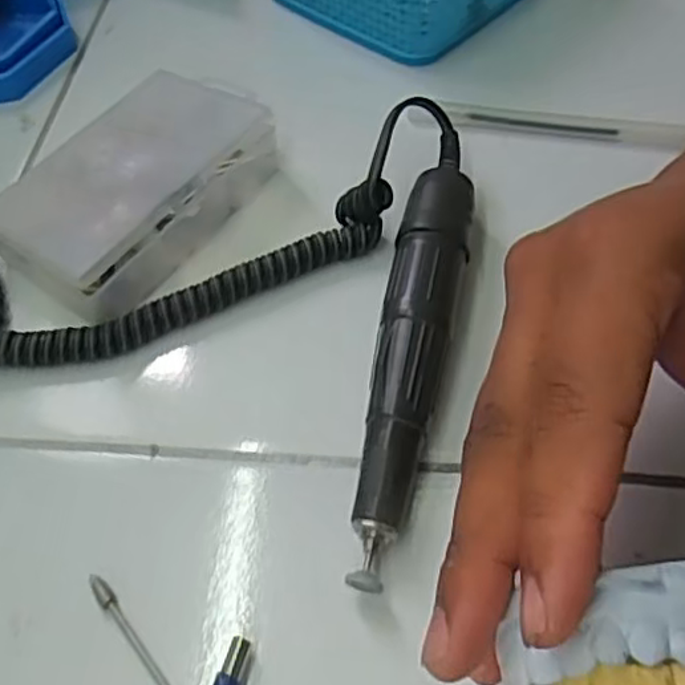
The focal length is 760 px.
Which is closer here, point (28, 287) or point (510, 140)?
point (28, 287)

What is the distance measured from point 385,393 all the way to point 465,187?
0.095 metres

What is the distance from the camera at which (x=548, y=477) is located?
166mm

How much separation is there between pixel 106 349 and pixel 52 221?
5.6cm

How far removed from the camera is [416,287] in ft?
0.916

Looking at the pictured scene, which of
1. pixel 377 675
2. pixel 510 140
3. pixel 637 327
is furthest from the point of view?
pixel 510 140

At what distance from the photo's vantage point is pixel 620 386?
0.168 m

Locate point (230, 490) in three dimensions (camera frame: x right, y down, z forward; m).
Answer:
(-0.039, 0.048, 0.271)

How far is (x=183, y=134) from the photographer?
0.325 meters

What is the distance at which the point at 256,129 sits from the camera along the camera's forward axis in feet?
1.066

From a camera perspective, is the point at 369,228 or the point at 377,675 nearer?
the point at 377,675

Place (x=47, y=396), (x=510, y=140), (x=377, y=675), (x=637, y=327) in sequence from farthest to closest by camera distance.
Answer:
(x=510, y=140), (x=47, y=396), (x=377, y=675), (x=637, y=327)

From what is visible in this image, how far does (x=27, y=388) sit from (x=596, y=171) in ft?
0.860

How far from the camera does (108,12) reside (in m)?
0.428

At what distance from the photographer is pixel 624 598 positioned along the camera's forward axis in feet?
0.546

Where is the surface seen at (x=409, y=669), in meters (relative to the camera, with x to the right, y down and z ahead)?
(0.018, 0.091, 0.240)

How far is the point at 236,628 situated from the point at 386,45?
0.934 feet

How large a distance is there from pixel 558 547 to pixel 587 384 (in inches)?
1.32

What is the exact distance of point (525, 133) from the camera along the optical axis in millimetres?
355

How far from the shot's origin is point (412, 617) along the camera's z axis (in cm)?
24.8

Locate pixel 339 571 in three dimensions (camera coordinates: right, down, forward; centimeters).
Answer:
(-0.2, 6.9, 25.4)

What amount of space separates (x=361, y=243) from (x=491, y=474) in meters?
0.155

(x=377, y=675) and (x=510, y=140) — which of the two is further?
(x=510, y=140)
